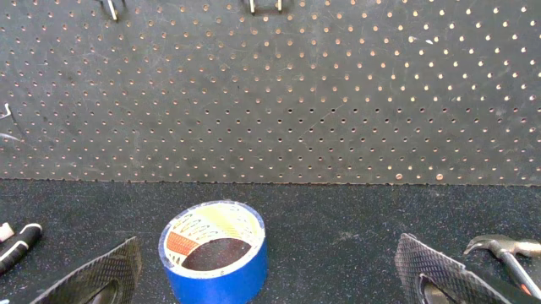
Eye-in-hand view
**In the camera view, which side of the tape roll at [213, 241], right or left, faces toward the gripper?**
Right.

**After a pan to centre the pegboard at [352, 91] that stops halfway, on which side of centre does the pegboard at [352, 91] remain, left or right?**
Right.

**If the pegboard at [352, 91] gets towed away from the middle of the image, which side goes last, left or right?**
Left.

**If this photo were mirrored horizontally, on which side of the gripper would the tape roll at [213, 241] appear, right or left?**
Right.

